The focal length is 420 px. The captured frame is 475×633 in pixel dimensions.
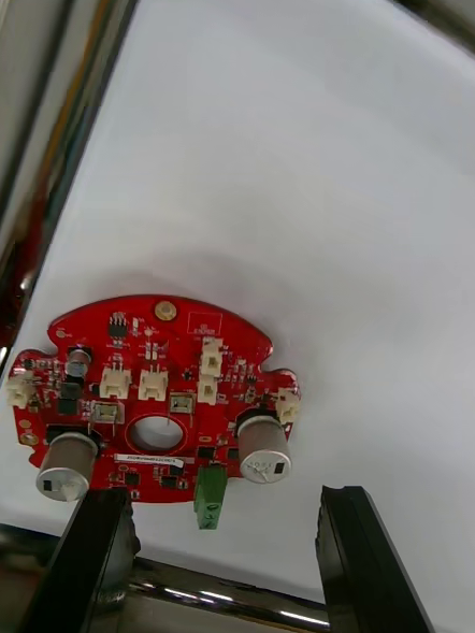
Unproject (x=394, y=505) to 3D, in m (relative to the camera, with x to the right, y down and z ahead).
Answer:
(0.067, 0.080, 0.183)

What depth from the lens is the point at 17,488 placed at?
0.156 meters

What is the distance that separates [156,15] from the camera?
10.4 centimetres

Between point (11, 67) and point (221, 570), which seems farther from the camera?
point (221, 570)

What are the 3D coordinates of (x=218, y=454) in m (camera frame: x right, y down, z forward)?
(-0.007, 0.049, 0.152)

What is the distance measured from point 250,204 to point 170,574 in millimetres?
157

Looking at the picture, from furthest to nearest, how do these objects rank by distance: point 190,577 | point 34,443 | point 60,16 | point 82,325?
point 190,577, point 34,443, point 82,325, point 60,16

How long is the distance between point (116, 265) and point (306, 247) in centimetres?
5.9

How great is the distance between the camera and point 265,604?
0.191 m

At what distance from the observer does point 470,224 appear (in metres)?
0.136

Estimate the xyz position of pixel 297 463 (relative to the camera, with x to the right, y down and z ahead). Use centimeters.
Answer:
(2.3, 5.7, 16.7)

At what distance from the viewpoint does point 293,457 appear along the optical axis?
0.544ft

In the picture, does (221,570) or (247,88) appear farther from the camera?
(221,570)

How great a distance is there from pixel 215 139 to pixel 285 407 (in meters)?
0.084

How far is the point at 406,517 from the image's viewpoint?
0.186m

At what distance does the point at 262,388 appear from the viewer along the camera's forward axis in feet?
0.453

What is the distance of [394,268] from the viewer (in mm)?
139

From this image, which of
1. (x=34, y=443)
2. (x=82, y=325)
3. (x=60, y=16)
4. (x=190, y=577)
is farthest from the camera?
(x=190, y=577)

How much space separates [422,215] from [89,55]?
106mm

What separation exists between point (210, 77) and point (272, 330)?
78mm

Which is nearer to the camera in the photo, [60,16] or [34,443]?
[60,16]

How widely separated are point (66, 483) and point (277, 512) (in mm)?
88

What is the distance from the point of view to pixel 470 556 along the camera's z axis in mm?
201
